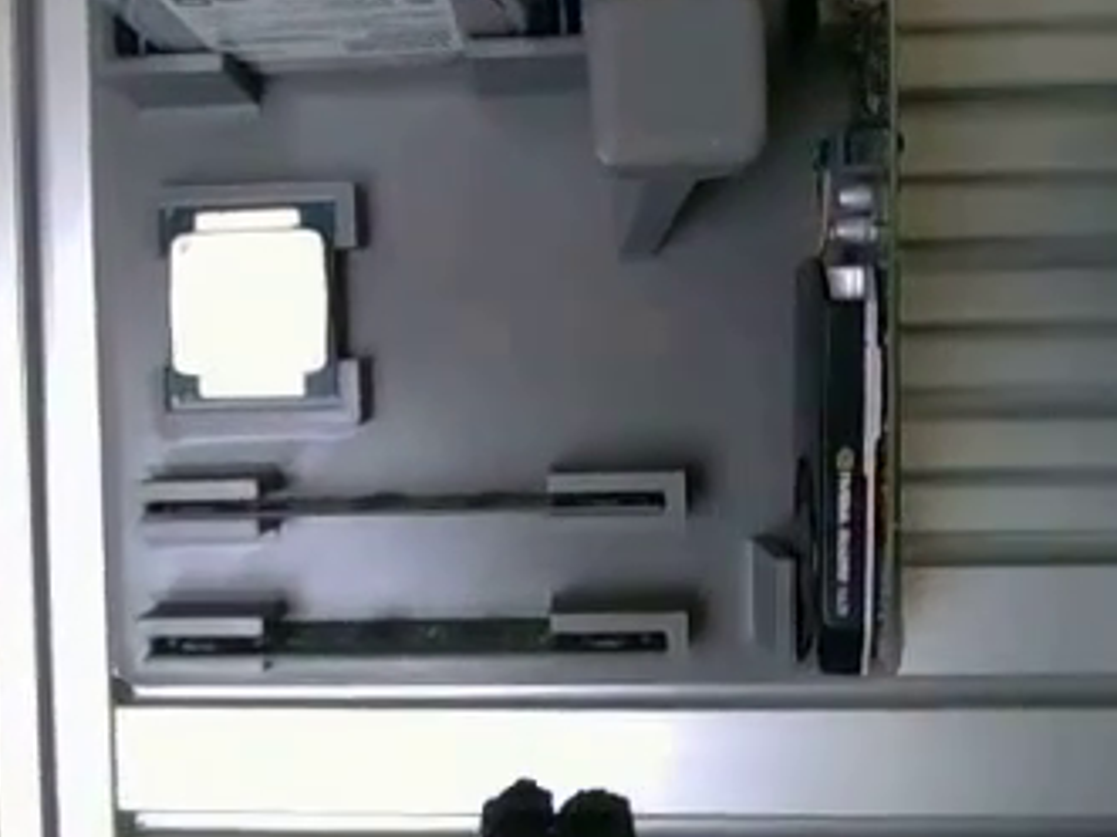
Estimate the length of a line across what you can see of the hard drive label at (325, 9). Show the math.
Physical size ≈ 6.3 cm
Opposite edges: (176, 19), (449, 2)
Size in the image = √((449 − 176)² + (19 − 2)²) = 274 px
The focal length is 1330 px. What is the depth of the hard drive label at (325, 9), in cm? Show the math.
Distance from the camera = focal length × physical size ÷ size in the image = 1330 × 6.3 ÷ 274 = 30.6 cm
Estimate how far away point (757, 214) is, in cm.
34.9
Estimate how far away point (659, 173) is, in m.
0.227
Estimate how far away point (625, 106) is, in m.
0.218
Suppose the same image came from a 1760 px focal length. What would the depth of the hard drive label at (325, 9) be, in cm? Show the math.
Distance from the camera = focal length × physical size ÷ size in the image = 1760 × 6.3 ÷ 274 = 40.5 cm
